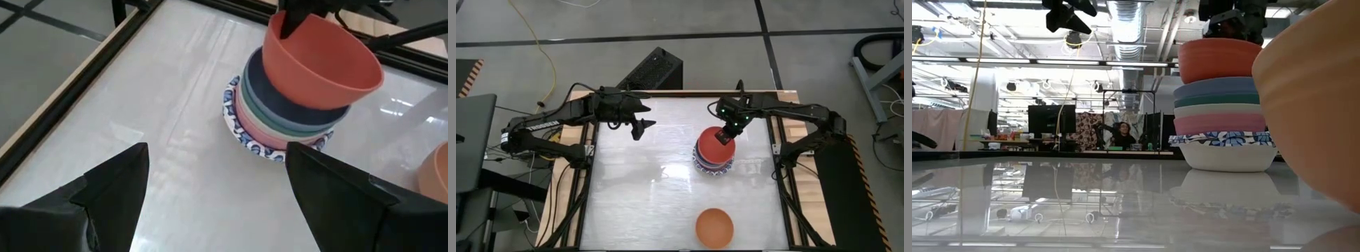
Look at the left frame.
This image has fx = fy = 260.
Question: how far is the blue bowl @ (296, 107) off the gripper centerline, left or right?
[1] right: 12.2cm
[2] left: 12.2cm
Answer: 1

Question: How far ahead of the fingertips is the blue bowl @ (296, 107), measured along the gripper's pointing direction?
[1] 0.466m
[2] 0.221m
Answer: 2

